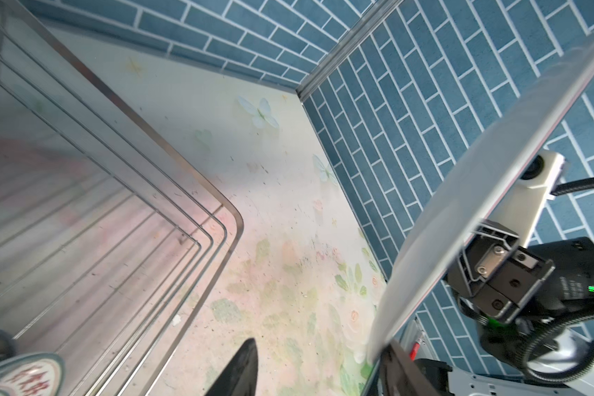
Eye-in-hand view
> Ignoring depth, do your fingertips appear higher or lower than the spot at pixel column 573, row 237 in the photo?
lower
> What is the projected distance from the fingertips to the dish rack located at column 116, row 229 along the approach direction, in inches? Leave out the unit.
7.4
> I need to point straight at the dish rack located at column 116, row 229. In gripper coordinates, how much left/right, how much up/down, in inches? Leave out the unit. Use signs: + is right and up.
[-9.5, -2.2]
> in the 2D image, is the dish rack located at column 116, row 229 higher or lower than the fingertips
higher
